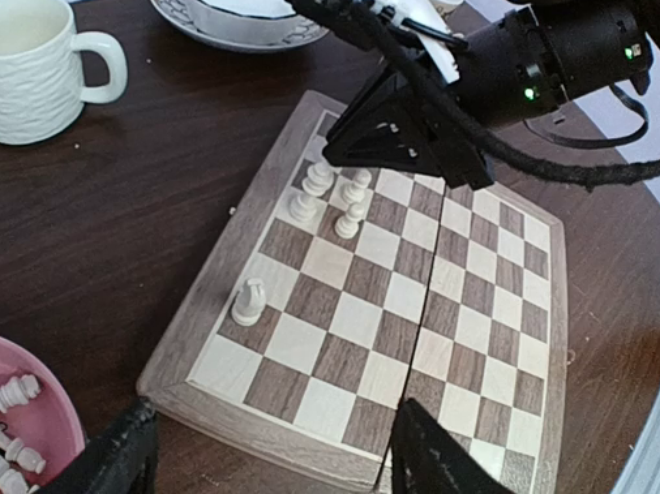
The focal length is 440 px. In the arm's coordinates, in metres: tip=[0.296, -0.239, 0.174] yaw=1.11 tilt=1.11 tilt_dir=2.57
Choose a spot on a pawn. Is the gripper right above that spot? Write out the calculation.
Pawn: at (347, 226)
Going straight down, the gripper lands at: (212, 460)
Error right in the image: about 0.078 m
Error up in the image: about 0.151 m
Image right, in the arm's axes = (cos(yaw), sin(yaw)) = (cos(1.11), sin(1.11)) = (0.445, 0.896)
Image up, in the arm's axes = (-sin(yaw), cos(yaw)) = (-0.896, 0.445)
Move = error right * image right + error up * image up = 0.078 * (0.445, 0.896) + 0.151 * (-0.896, 0.445) = (-0.101, 0.137) m
New position = tip + move = (0.296, -0.239) + (-0.101, 0.137) = (0.195, -0.102) m
Length of the move = sqrt((-0.101)^2 + 0.137^2) = 0.170 m
Lined up (within 0.02 m)? 0.170 >= 0.02, so no
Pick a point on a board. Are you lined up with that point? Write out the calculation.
Board: at (437, 308)
Going straight down, the gripper lands at: (212, 460)
Error right in the image: about 0.145 m
Error up in the image: about 0.099 m
Image right, in the arm's axes = (cos(yaw), sin(yaw)) = (cos(1.11), sin(1.11)) = (0.445, 0.896)
Image up, in the arm's axes = (-sin(yaw), cos(yaw)) = (-0.896, 0.445)
Move = error right * image right + error up * image up = 0.145 * (0.445, 0.896) + 0.099 * (-0.896, 0.445) = (-0.024, 0.174) m
New position = tip + move = (0.296, -0.239) + (-0.024, 0.174) = (0.272, -0.065) m
Length of the move = sqrt((-0.024)^2 + 0.174^2) = 0.176 m
Lined up (within 0.02 m)? 0.176 >= 0.02, so no
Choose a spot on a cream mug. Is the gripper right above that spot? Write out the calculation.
Cream mug: at (20, 41)
Going straight down, the gripper lands at: (212, 460)
Error right in the image: about -0.195 m
Error up in the image: about 0.274 m
Image right, in the arm's axes = (cos(yaw), sin(yaw)) = (cos(1.11), sin(1.11)) = (0.445, 0.896)
Image up, in the arm's axes = (-sin(yaw), cos(yaw)) = (-0.896, 0.445)
Move = error right * image right + error up * image up = -0.195 * (0.445, 0.896) + 0.274 * (-0.896, 0.445) = (-0.332, -0.053) m
New position = tip + move = (0.296, -0.239) + (-0.332, -0.053) = (-0.036, -0.292) m
Length of the move = sqrt((-0.332)^2 + (-0.053)^2) = 0.336 m
Lined up (within 0.02 m)? 0.336 >= 0.02, so no
